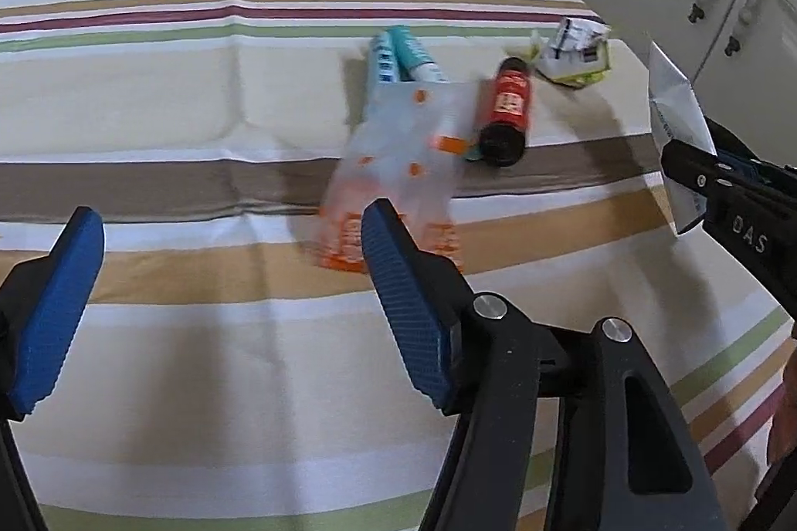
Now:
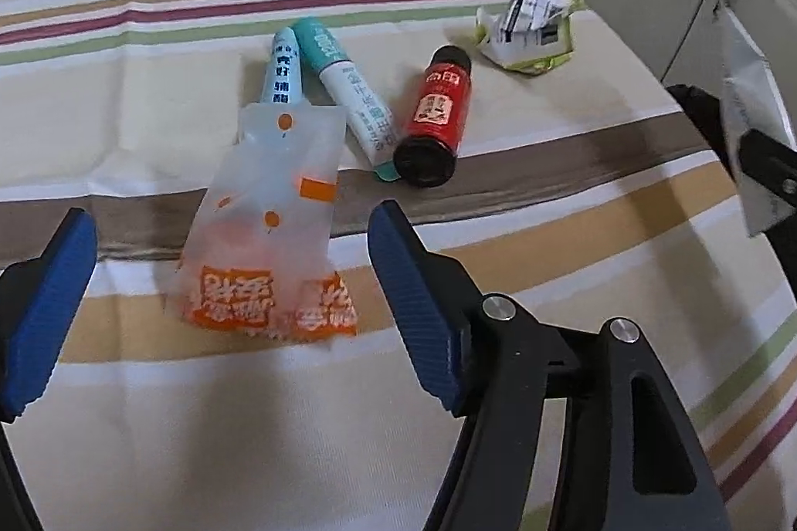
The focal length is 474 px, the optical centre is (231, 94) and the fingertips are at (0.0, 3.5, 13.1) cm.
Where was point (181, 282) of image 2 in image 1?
[318, 231]
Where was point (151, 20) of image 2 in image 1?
[253, 16]
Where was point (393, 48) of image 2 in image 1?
[465, 57]
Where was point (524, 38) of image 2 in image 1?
[570, 56]
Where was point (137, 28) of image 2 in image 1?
[243, 22]
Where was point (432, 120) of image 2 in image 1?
[509, 111]
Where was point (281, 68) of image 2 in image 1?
[383, 63]
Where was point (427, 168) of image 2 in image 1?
[504, 151]
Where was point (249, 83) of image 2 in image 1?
[350, 76]
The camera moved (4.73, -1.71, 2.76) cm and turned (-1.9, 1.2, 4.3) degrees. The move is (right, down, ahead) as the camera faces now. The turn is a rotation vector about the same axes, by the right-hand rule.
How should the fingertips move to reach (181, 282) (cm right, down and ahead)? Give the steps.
In image 1: (318, 231)
Lens distortion: small
Without the rotation = (318, 231) rotated by (1.9, -1.2, -4.3) degrees = (316, 207)
Parallax in x = 316 - 181 = 135 px
Pixels from centre = 316 - 231 = 85 px
Depth = (focal length * move right - pixels from centre * move ahead) / parallax = (474 * 4.73 - 85 * 2.76) / 135 = (2242.02 - 234.6) / 135 = 2007.42 / 135 = 14.9 cm
Right of the camera ~ -1.7 cm
Down from the camera ~ 6.3 cm
From the fingertips = (right, down, depth) - fingertips = (-1.7, 6.3, 14.9) - (0.0, 3.5, 13.1) = (-1.7, 2.8, 1.8) cm
Between the fingers? no
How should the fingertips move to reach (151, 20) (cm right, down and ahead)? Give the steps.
In image 1: (253, 16)
Lens distortion: small
Without the rotation = (253, 16) rotated by (1.9, -1.2, -4.3) degrees = (237, -1)
Parallax in x = 237 - 151 = 86 px
Pixels from centre = 237 - 231 = 6 px
Depth = (focal length * move right - pixels from centre * move ahead) / parallax = (474 * 4.73 - 6 * 2.76) / 86 = (2242.02 - 16.56) / 86 = 2225.46 / 86 = 25.9 cm
Right of the camera = (x - centre x) * depth / focal length = (151 - 231) * 25.9 / 474 = -4.4 cm
Down from the camera = (y - centre y) * depth / focal length = (20 - 94) * 25.9 / 474 = -4.0 cm
From the fingertips = (right, down, depth) - fingertips = (-4.4, -4.0, 25.9) - (0.0, 3.5, 13.1) = (-4.4, -7.5, 12.8) cm
Between the fingers? no
